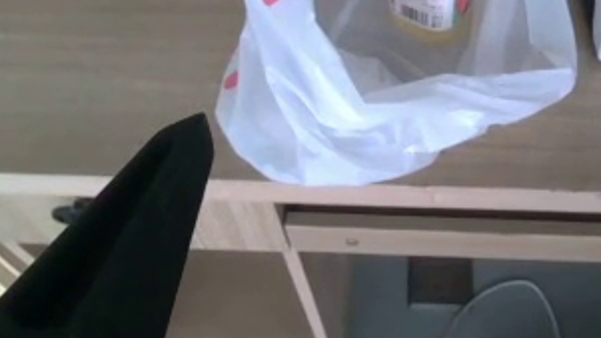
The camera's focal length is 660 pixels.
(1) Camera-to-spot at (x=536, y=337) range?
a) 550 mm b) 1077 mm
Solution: b
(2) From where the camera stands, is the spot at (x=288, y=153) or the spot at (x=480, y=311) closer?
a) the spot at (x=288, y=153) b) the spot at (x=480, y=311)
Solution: a
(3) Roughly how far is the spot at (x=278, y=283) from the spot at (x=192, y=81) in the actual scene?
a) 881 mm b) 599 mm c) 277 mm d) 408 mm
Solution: b
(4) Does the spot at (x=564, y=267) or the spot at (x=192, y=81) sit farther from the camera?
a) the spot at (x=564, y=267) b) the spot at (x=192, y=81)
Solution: a
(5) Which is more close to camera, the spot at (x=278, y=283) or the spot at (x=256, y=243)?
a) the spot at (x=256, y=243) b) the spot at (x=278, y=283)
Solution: a
